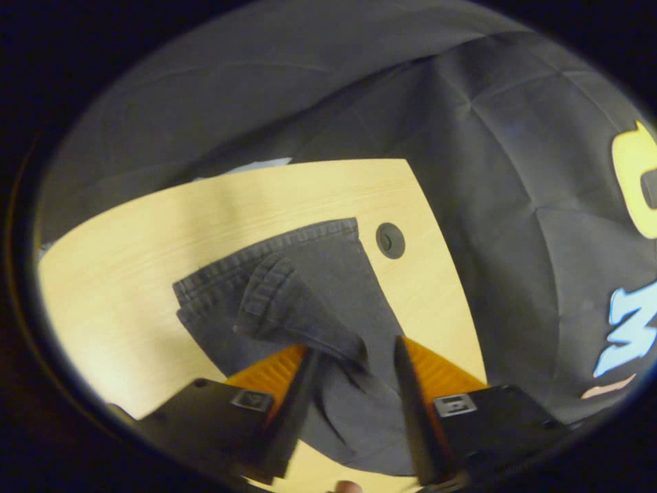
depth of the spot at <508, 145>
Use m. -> 0.381 meters.
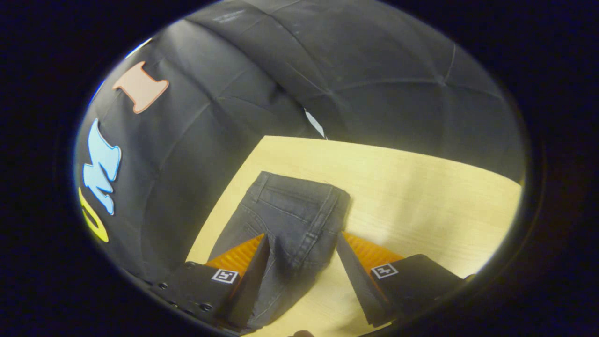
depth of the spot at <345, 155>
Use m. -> 0.238 meters.
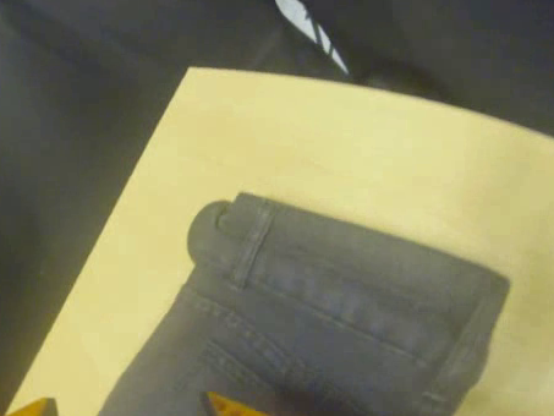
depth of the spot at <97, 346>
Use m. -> 0.348 meters.
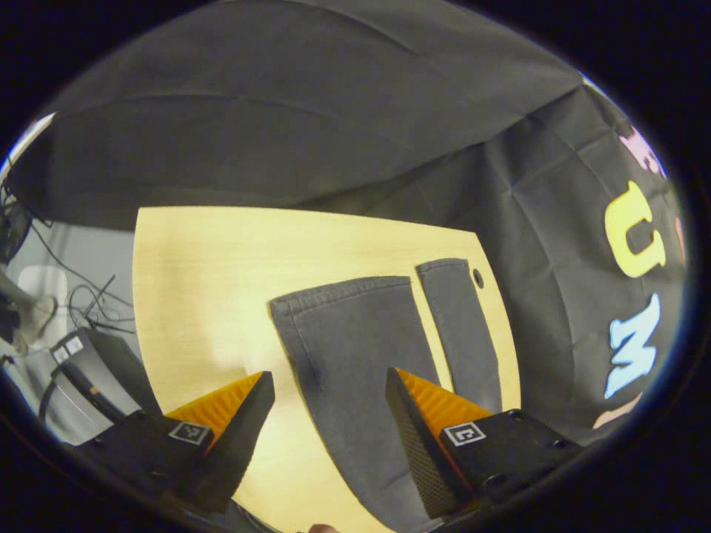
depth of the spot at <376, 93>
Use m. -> 0.628 meters.
